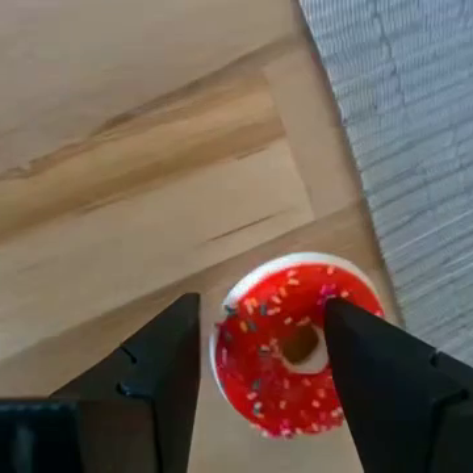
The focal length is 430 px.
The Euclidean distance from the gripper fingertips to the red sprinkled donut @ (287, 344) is 11 millimetres.
